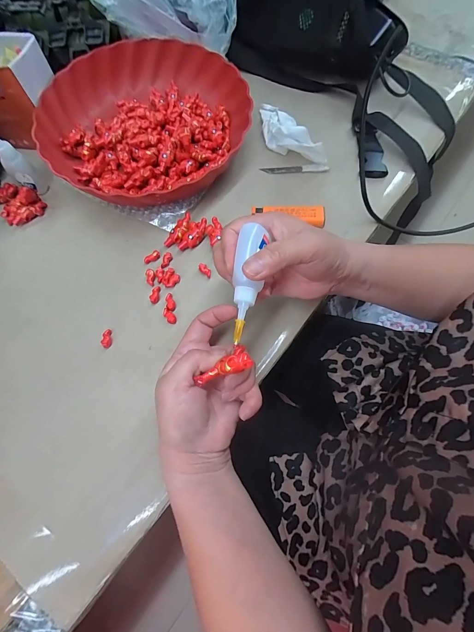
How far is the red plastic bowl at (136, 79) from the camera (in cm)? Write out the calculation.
Edge pixels: (33, 123), (251, 123)
Actual span ≈ 27.1 cm
Apparent span = 251 − 33 = 218 px
Focal length ≈ 310 px
Depth = focal length × actual span ÷ apparent span = 310 × 27.1 ÷ 218 = 38.5 cm
